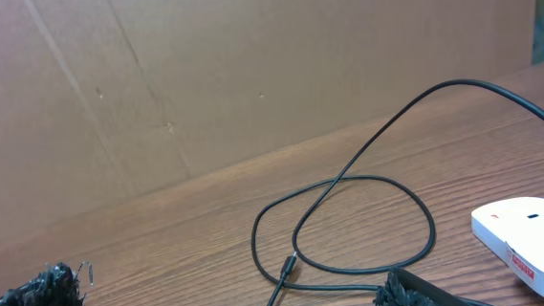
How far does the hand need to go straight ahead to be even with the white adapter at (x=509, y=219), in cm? 15.5 cm
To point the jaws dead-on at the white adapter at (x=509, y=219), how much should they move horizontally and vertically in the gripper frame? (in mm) right: 237 mm, down: 80 mm
